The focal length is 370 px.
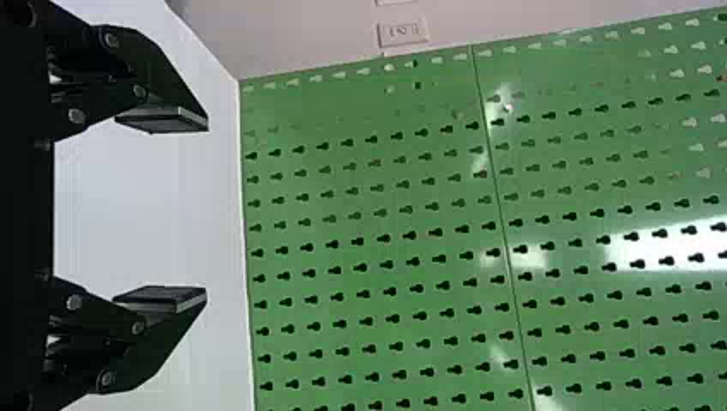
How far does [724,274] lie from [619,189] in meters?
0.220

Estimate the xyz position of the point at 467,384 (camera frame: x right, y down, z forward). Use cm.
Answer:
(18.6, 31.3, 65.3)

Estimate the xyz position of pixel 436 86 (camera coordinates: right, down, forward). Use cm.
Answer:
(14.9, -24.6, 74.7)

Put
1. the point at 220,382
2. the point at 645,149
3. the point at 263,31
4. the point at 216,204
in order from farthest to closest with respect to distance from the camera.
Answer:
the point at 263,31 → the point at 645,149 → the point at 216,204 → the point at 220,382

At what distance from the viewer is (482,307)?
0.671 metres

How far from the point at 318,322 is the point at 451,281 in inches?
10.29

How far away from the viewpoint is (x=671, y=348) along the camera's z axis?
631 millimetres

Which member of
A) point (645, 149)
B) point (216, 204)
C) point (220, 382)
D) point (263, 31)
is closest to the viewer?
point (220, 382)

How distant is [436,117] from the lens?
0.736 metres

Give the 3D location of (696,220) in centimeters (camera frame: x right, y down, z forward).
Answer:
(60.1, 2.2, 65.9)

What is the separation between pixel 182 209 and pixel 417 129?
17.72 inches

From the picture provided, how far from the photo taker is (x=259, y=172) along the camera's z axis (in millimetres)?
752

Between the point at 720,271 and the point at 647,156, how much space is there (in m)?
0.232

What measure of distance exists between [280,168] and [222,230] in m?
0.174

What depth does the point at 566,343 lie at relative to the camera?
0.648m

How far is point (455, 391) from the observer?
65.2cm

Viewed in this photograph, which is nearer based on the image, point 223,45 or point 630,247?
point 630,247

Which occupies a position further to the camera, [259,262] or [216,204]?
[259,262]

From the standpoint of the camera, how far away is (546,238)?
680 millimetres

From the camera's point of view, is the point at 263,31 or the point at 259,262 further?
the point at 263,31

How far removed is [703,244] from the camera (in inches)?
25.69

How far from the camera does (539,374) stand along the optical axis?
25.35 inches

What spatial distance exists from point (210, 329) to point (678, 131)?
900 mm
